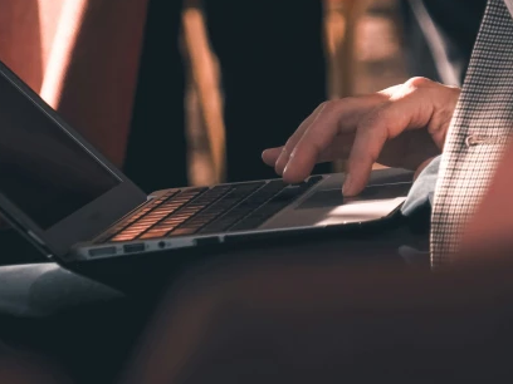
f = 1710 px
Input: Q: distance between point (512, 208) and the laptop keyboard at (208, 211)?
Output: 28.9 centimetres
Input: What depth does the camera see the laptop at (66, 162) at?
Output: 119.0 centimetres
Input: Let me know the depth of the laptop keyboard at (208, 211).
Output: 113.9 centimetres
